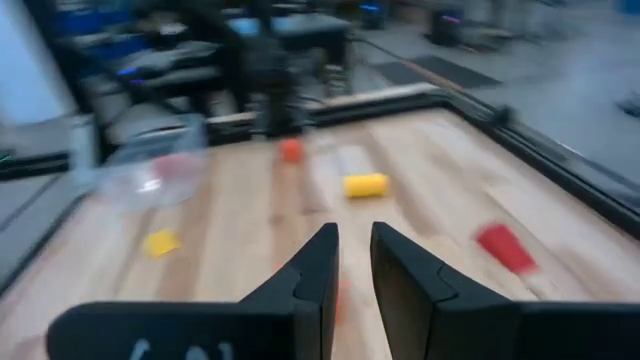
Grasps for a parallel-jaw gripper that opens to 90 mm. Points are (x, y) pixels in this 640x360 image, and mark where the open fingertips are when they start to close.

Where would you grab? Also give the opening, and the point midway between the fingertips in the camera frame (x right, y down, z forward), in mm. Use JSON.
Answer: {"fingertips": [[276, 158], [307, 152]], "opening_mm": 59, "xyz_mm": [-59, -50, 597]}

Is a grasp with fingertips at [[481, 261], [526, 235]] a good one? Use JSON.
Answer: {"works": true}

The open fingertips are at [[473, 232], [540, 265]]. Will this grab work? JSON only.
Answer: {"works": false, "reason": "slips"}

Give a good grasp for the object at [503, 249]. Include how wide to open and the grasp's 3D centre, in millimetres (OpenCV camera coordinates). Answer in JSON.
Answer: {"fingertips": [[466, 246], [532, 241]], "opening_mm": 73, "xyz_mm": [198, 69, 364]}

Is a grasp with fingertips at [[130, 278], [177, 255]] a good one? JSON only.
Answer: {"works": false, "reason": "misses"}

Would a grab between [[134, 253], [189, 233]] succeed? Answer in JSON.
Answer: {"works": true}

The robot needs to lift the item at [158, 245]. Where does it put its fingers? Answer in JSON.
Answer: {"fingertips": [[145, 249], [180, 236]]}

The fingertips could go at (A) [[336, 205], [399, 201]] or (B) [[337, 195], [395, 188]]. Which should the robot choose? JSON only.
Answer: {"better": "B", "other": "misses"}

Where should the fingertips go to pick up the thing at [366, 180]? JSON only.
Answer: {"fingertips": [[342, 194], [390, 188]]}

